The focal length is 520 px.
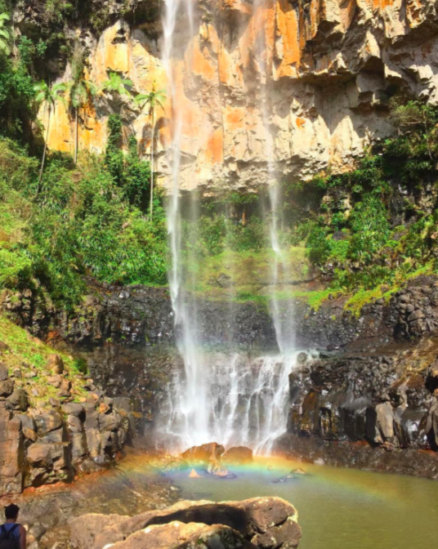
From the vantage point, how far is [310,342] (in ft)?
72.5

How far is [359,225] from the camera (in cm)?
2760

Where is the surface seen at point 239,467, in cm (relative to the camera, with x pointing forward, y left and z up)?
(1415, -54, -526)

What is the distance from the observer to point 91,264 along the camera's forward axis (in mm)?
24101

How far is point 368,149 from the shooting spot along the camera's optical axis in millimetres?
28797

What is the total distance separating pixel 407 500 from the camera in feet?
36.4

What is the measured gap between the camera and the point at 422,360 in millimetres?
16509

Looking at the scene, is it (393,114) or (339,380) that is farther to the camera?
(393,114)

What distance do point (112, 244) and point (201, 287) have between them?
5.09 m

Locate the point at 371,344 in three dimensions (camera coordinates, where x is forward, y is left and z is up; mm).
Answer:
(19910, -5786, -2655)

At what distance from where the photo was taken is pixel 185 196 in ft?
107

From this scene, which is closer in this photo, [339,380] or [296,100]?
[339,380]

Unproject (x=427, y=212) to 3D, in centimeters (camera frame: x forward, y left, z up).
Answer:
(2646, -1046, 309)

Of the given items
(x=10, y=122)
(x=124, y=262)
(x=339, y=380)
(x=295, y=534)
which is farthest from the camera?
(x=10, y=122)

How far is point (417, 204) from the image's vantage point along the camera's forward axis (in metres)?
27.1

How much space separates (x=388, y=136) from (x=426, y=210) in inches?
180

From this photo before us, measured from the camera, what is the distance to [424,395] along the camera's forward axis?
15.3 metres

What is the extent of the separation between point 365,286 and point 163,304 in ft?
29.8

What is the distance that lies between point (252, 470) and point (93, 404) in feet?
15.0

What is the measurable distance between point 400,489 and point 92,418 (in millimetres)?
7362

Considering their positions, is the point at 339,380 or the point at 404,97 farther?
the point at 404,97

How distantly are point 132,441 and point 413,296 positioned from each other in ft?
37.1

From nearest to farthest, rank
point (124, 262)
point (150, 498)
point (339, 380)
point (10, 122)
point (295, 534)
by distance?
point (295, 534)
point (150, 498)
point (339, 380)
point (124, 262)
point (10, 122)
